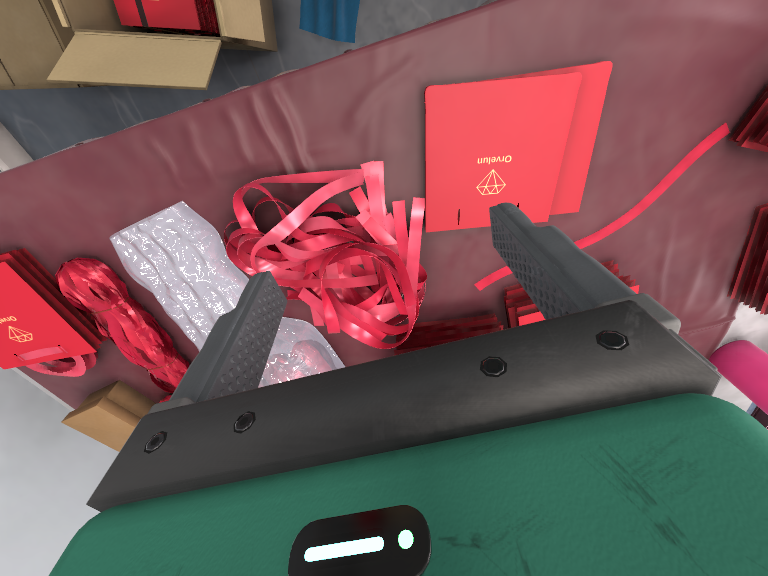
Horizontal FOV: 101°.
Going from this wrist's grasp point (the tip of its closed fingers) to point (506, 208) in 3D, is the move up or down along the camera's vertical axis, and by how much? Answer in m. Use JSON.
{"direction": "up", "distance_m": 0.019}

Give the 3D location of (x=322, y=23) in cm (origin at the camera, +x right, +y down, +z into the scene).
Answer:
(-16.4, -70.6, 84.8)

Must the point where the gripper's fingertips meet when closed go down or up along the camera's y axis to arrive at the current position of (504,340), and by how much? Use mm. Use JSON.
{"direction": "down", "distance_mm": 25}

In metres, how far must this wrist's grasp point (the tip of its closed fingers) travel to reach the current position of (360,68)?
0.249

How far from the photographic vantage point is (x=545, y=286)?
0.096 metres

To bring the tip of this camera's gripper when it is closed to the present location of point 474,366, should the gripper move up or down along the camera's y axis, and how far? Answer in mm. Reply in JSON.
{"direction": "down", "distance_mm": 29}

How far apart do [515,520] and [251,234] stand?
1.165 feet

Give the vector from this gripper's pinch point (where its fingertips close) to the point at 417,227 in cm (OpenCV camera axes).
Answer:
(4.3, -5.9, 23.6)

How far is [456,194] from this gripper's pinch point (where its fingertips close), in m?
0.248

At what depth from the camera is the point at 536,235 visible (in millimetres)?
110

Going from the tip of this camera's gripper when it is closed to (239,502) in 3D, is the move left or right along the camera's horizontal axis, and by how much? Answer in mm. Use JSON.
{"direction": "left", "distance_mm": 21}

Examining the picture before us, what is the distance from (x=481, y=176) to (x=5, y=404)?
1.251m

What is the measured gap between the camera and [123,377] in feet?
1.736

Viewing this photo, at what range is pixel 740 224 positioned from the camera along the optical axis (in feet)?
1.369

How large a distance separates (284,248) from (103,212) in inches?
8.93

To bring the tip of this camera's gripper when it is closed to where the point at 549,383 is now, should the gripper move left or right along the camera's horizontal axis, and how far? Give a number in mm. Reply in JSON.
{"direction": "right", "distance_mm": 29}

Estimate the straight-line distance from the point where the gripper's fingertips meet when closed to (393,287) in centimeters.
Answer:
23.9

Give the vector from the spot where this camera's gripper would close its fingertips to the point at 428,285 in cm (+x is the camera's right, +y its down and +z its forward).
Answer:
(6.5, 1.1, 29.9)

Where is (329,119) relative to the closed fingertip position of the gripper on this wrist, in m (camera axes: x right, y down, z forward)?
(-0.054, -0.159, 0.176)

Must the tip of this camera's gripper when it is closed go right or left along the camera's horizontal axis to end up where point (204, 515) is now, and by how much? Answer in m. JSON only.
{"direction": "left", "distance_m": 0.027}
